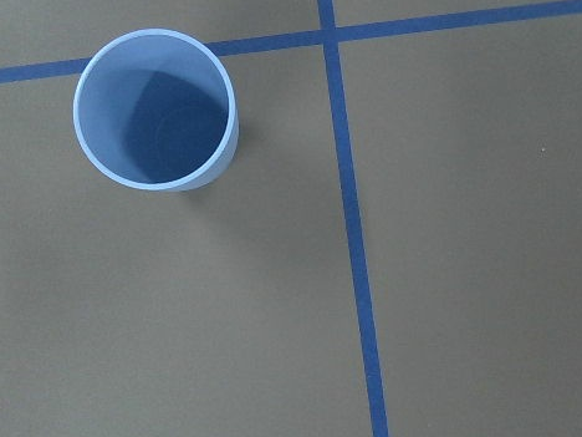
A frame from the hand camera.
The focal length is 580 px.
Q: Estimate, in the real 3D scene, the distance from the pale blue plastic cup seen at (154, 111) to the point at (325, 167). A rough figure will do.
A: about 12 centimetres
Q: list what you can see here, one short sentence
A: A light blue cup and blue lines on a plain grey surface.
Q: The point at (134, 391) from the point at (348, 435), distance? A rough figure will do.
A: about 14 centimetres
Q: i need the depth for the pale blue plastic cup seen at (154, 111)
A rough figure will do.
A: about 37 centimetres
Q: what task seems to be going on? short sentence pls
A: It's not clear, as nothing is being held and the cup is just sitting on the surface.
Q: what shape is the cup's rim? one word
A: Round
